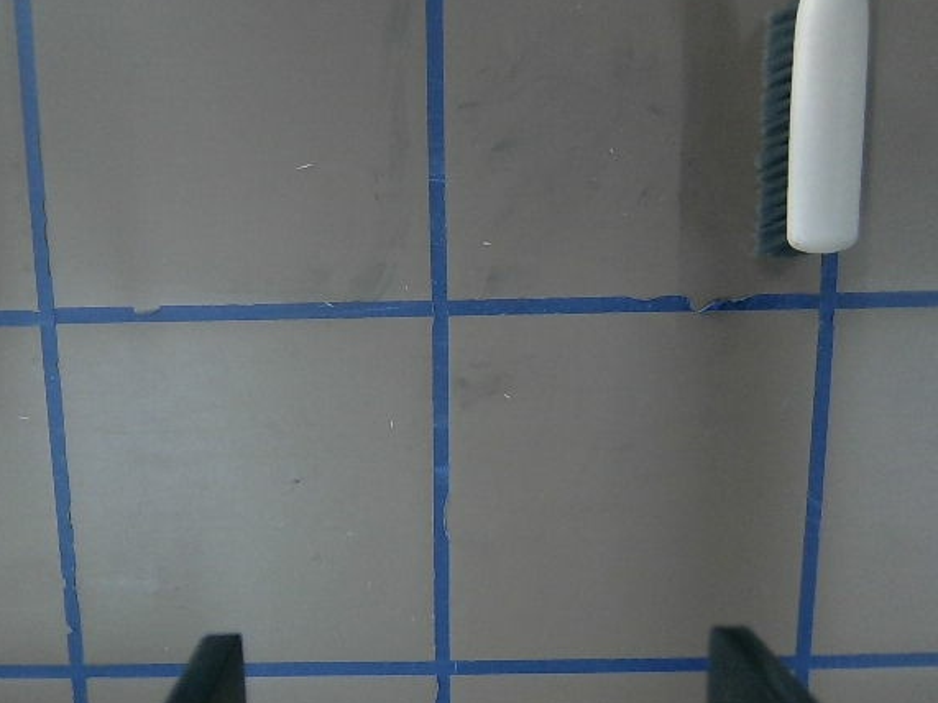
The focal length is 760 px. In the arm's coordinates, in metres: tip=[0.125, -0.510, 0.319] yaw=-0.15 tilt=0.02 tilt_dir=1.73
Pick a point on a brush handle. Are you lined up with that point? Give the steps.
Brush handle: at (830, 58)
Going straight down, the gripper lands at: (442, 421)
Offset right in the image: about 0.202 m
Offset up in the image: about 0.194 m
Image right, in the arm's axes = (cos(yaw), sin(yaw)) = (cos(-0.15), sin(-0.15)) = (0.989, -0.149)
Image up, in the arm's axes = (-sin(yaw), cos(yaw)) = (0.149, 0.989)
Move = offset right * image right + offset up * image up = 0.202 * (0.989, -0.149) + 0.194 * (0.149, 0.989) = (0.229, 0.162) m
New position = tip + move = (0.125, -0.510) + (0.229, 0.162) = (0.354, -0.348) m
Distance to move = sqrt(0.229^2 + 0.162^2) = 0.281 m
Lined up (within 0.02 m)? 0.281 >= 0.02, so no
